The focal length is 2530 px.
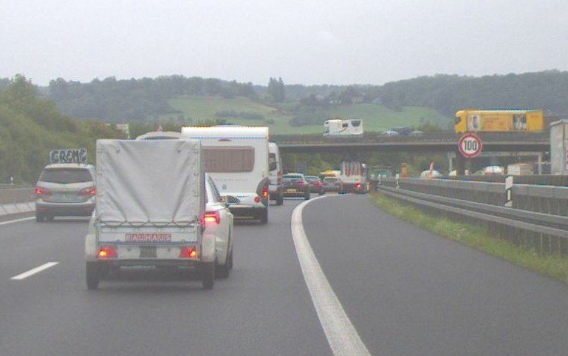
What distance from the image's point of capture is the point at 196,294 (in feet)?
96.1

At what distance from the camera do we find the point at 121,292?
2931 centimetres

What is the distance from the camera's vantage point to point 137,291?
96.5 ft

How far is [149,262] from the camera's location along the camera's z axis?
30.3 m

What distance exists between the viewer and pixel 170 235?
29.4 metres

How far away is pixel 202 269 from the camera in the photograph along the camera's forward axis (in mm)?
30231
